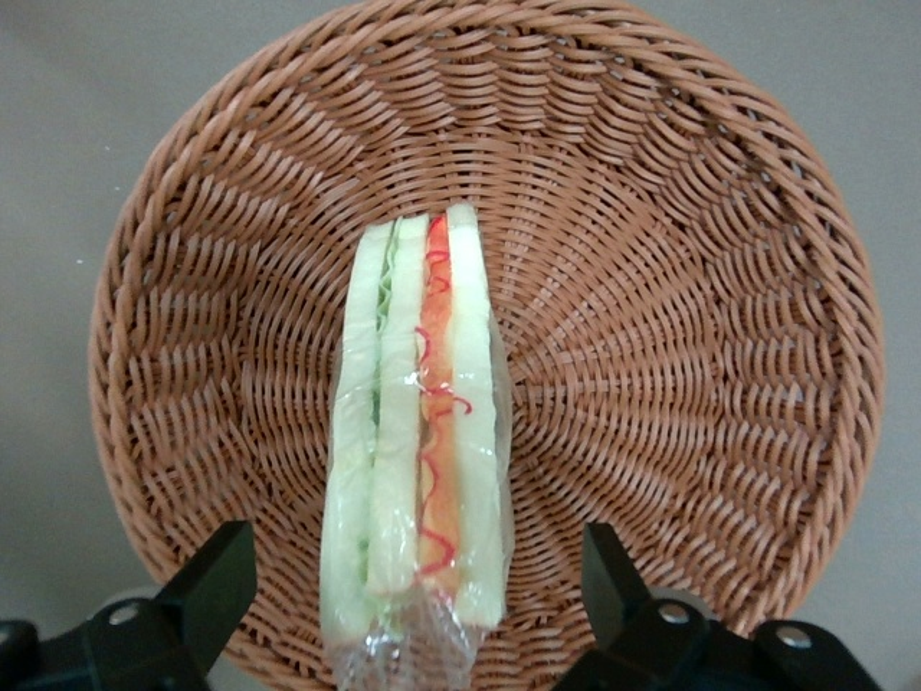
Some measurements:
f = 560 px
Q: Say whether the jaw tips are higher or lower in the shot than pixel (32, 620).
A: higher
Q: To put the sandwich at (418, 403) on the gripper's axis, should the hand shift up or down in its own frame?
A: up
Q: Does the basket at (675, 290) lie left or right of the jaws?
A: right
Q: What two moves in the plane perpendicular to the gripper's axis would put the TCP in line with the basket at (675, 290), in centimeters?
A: right: 10.2 cm, then up: 6.6 cm
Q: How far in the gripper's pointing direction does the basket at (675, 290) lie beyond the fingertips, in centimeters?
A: 8.4 cm
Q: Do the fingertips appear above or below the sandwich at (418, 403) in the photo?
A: below
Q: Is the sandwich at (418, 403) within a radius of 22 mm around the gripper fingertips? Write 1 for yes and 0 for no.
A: 0
